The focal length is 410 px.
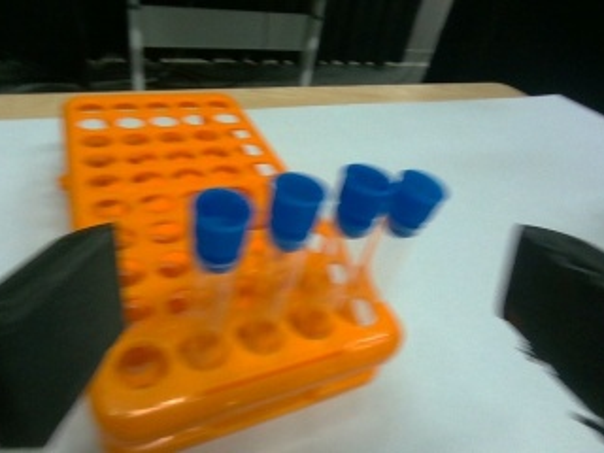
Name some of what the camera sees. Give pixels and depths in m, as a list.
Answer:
- rack (157,161): 0.236 m
- tubes (295,214): 0.111 m

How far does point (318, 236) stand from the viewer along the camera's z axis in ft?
0.712

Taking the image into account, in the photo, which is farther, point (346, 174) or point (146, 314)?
point (146, 314)

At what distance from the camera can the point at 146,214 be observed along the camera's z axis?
0.664 feet

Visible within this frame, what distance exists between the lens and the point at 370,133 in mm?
433

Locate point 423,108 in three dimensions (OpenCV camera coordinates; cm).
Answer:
(14.9, -14.5, 51.4)

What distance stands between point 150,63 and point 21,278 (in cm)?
220.4

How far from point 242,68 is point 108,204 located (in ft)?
7.075

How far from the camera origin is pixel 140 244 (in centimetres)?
18.4

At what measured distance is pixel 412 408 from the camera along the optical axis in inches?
7.99

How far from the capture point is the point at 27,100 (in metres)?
0.390

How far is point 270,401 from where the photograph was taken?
0.153m

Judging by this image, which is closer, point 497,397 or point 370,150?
point 497,397

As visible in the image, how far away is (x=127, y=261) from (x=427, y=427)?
159 millimetres

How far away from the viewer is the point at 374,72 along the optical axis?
2536mm

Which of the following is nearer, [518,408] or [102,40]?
[518,408]

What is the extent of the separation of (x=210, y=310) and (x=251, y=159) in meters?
0.149

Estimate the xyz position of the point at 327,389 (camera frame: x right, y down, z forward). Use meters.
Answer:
(0.011, 0.072, 0.180)
